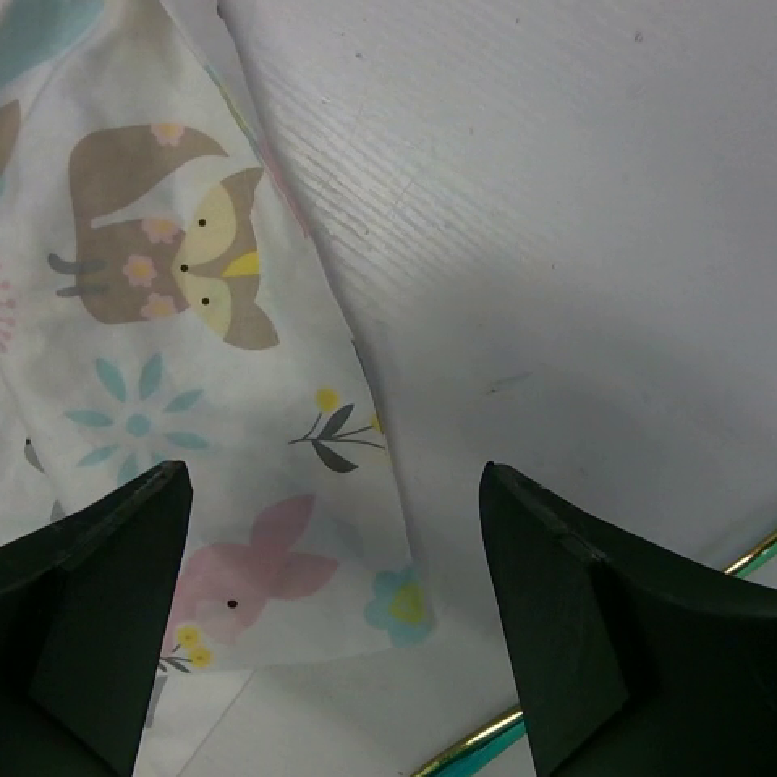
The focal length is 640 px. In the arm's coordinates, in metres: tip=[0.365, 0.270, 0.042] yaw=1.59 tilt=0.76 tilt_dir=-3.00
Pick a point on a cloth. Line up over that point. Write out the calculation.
Cloth: at (75, 295)
Spot straight below the gripper: (348, 446)
Offset right in the image: about -0.076 m
Offset up in the image: about 0.044 m
Image right, in the arm's axes = (cos(yaw), sin(yaw)) = (cos(1.59), sin(1.59)) = (-0.019, 1.000)
Image up, in the arm's axes = (-sin(yaw), cos(yaw)) = (-1.000, -0.019)
Move = offset right * image right + offset up * image up = -0.076 * (-0.019, 1.000) + 0.044 * (-1.000, -0.019) = (-0.043, -0.077) m
Goal = tip + move = (0.365, 0.270) + (-0.043, -0.077) = (0.322, 0.193) m
Length of the move = sqrt((-0.043)^2 + (-0.077)^2) = 0.088 m
Lined up before moving (within 0.02 m)? 0.088 >= 0.02, so no
